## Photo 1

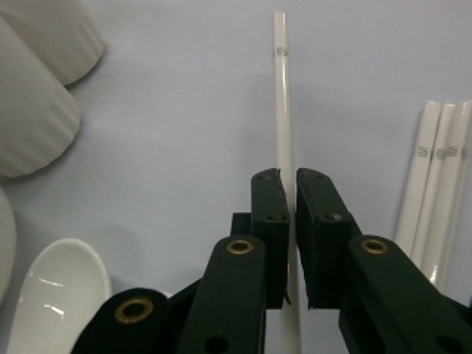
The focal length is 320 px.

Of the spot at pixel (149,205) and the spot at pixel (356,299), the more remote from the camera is the spot at pixel (149,205).
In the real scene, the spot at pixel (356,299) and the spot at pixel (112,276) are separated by five inches, point to point.
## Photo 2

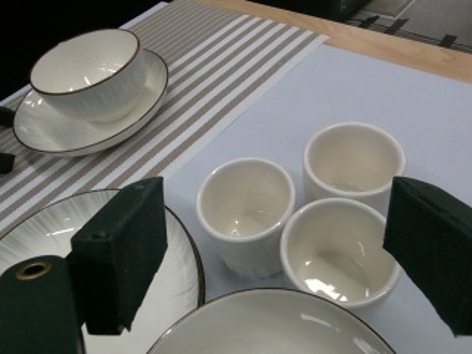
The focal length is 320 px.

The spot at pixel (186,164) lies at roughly thirteen inches from the camera.
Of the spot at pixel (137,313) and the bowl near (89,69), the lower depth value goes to the spot at pixel (137,313).
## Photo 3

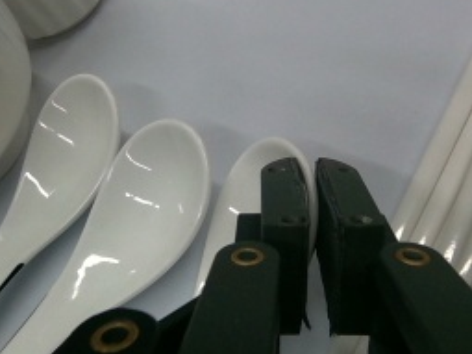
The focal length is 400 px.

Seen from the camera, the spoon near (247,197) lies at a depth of five inches.
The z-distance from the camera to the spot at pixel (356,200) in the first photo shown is six inches.
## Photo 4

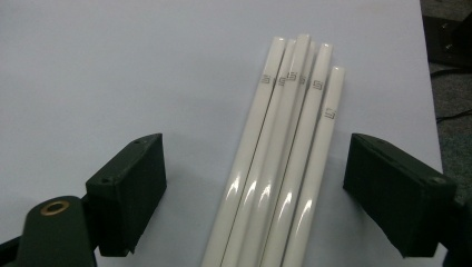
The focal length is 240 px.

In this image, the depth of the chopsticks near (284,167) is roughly four inches.
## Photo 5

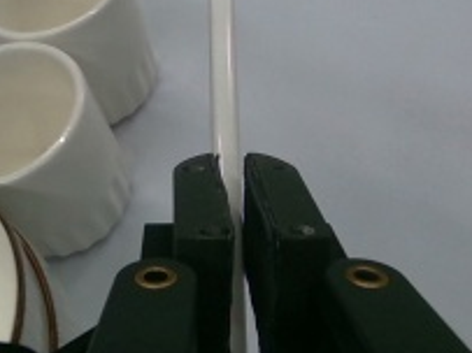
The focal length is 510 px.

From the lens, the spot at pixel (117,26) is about eight inches away.
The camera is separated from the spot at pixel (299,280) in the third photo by three inches.
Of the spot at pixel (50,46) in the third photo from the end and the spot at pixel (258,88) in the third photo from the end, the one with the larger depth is the spot at pixel (50,46) in the third photo from the end.
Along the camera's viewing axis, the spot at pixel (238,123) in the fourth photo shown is five inches out.
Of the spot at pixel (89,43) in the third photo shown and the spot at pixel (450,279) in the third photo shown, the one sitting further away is the spot at pixel (89,43) in the third photo shown.
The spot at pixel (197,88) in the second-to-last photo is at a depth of five inches.
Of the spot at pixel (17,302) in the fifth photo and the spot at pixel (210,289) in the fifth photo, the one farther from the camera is the spot at pixel (17,302) in the fifth photo.
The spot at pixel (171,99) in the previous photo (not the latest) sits five inches from the camera.
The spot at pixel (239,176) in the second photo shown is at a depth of nine inches.
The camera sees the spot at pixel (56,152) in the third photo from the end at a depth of six inches.
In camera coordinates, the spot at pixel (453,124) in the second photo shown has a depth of eleven inches.
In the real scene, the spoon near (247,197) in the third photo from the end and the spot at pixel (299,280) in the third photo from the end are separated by two inches, point to point.
